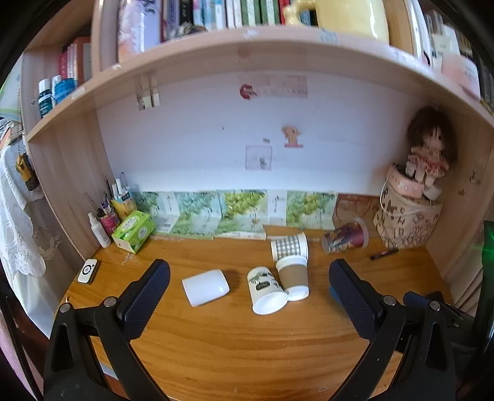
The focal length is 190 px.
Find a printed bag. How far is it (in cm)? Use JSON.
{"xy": [408, 222], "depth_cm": 38.6}
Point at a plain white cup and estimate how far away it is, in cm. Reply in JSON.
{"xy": [205, 287], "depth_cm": 36.0}
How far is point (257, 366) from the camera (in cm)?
25.4
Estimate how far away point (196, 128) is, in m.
0.475
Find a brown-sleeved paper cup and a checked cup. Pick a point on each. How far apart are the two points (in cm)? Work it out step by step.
Brown-sleeved paper cup: at (293, 278), depth: about 36.1 cm
Checked cup: at (289, 247), depth: about 43.3 cm
Offset in the image plane: about 5.0 cm
Depth offset = 43.3 - 36.1 = 7.2 cm
Distance = sqrt(offset in the image plane^2 + depth offset^2) = sqrt(5.0^2 + 7.2^2) = 8.8 cm
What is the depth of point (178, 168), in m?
0.552
